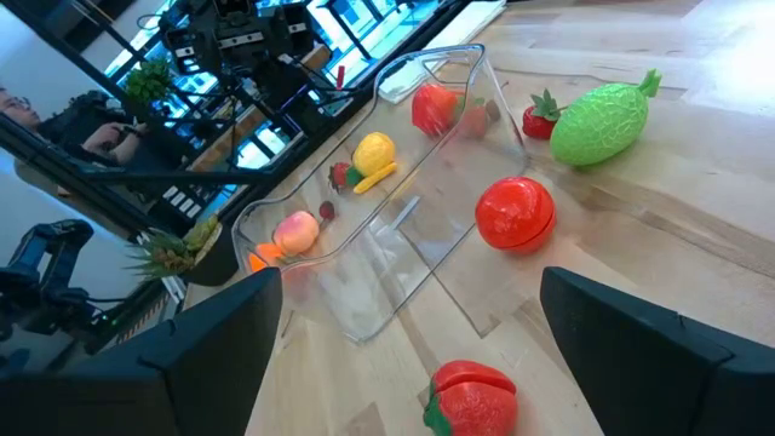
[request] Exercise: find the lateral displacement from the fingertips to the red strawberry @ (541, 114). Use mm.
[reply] 120 mm to the right
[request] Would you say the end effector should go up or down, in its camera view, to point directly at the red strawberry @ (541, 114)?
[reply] up
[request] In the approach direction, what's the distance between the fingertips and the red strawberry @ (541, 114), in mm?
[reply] 246 mm
